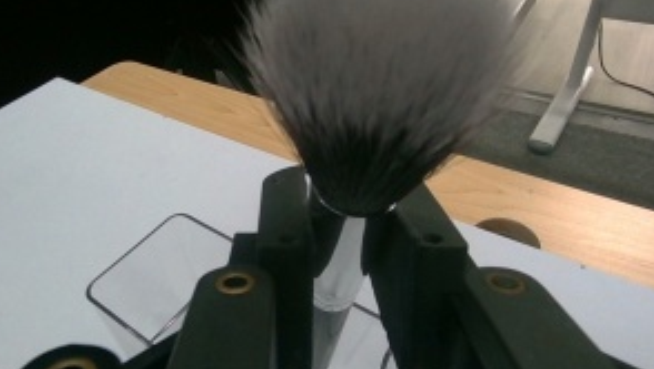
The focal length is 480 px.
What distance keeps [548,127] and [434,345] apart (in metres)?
1.570

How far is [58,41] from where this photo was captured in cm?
113.6

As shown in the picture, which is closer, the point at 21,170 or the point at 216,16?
the point at 21,170

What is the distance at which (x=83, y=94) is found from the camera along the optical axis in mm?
541

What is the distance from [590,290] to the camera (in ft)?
1.029

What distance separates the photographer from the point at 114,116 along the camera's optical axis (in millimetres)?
503

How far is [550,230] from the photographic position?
38.0cm

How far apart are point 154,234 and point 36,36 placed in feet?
3.619

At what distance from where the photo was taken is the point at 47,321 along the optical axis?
0.313 m

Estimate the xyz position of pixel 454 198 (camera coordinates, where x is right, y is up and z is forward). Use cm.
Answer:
(10.5, -1.2, 41.1)

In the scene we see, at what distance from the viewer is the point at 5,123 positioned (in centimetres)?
50.4

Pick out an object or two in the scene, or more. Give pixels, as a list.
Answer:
- bristles (379, 63)

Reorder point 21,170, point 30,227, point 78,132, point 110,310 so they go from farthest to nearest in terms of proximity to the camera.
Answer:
point 78,132 → point 21,170 → point 30,227 → point 110,310

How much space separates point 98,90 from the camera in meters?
0.583

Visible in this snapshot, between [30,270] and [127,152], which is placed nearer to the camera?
[30,270]

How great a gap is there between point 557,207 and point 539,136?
1174mm

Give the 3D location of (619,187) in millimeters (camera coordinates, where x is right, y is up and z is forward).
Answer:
(781, -9, 1348)

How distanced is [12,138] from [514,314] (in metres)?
0.550
